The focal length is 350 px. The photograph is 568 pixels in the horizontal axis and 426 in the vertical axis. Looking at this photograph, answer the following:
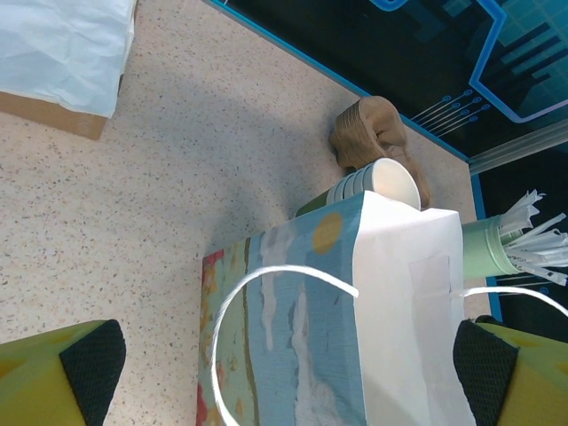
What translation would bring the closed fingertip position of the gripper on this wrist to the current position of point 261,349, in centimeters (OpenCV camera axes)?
(-1.9, 7.3, 17.7)

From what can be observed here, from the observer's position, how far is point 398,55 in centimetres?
67.1

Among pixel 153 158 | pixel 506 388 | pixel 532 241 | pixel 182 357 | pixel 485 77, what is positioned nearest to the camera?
pixel 506 388

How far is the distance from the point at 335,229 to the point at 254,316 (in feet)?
0.373

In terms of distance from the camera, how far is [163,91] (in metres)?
0.461

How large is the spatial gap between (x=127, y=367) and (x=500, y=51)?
792 millimetres

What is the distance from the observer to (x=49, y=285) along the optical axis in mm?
330

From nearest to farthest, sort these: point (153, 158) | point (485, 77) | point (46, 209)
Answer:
point (46, 209)
point (153, 158)
point (485, 77)

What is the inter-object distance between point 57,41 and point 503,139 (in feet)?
3.165

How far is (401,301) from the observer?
1.008 feet

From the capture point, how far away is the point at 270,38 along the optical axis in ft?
2.031

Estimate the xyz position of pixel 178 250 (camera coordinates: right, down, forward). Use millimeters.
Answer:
(-126, 46, 413)

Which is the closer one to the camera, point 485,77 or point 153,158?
point 153,158

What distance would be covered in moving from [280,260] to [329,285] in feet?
0.228

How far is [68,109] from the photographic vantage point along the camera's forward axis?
330mm

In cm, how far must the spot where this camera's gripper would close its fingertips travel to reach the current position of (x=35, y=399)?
5.6

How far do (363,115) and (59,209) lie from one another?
1.404ft

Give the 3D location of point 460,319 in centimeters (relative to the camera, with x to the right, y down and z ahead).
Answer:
(13.1, 7.9, 25.5)

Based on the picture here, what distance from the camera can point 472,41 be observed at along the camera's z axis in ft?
2.073

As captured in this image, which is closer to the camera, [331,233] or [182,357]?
[331,233]

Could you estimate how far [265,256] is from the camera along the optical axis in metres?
0.295

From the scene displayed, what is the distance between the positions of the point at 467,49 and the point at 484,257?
39.1 centimetres

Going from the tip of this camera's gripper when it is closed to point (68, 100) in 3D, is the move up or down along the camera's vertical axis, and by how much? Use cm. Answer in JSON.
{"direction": "up", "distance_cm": 14.1}

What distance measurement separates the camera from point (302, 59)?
655 millimetres

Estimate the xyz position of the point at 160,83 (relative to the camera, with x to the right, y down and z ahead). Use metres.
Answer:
(-0.166, -0.173, 0.461)

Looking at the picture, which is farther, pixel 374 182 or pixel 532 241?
pixel 532 241

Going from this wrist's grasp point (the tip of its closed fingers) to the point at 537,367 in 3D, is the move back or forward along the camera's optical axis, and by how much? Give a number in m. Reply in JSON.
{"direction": "back", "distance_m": 0.028}
